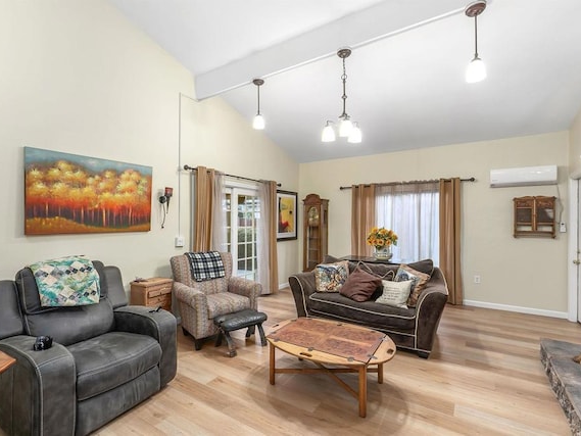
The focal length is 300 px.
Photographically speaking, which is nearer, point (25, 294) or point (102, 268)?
point (25, 294)

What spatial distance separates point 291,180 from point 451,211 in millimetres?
2900

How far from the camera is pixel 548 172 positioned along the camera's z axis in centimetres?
424

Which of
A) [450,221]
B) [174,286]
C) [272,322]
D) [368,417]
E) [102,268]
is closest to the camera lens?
[368,417]

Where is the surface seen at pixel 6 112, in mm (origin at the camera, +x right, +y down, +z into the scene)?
(-2364, -874, 2423)

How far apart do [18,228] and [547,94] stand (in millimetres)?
5682

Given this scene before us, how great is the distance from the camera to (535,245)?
4.45 m

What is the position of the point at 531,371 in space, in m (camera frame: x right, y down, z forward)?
(2.15, 1.37, 2.78)

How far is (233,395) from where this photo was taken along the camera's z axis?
2.33 m

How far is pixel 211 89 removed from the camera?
3912 millimetres

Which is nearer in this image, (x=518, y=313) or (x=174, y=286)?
(x=174, y=286)

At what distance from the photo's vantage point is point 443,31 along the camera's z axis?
2.97 m

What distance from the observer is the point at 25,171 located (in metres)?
2.50

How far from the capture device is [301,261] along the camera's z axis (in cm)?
626

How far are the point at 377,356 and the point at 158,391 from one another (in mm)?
1711

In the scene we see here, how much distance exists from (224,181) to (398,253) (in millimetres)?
3211

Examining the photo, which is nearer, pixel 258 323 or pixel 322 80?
pixel 258 323

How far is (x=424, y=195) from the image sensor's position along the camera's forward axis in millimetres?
5150

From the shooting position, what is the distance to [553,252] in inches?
171

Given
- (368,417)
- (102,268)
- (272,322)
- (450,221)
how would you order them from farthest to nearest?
(450,221), (272,322), (102,268), (368,417)

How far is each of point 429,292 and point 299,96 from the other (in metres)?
2.96

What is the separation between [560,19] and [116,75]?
4.28 m

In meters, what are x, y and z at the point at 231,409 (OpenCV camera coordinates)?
(-0.43, 1.38, 2.15)
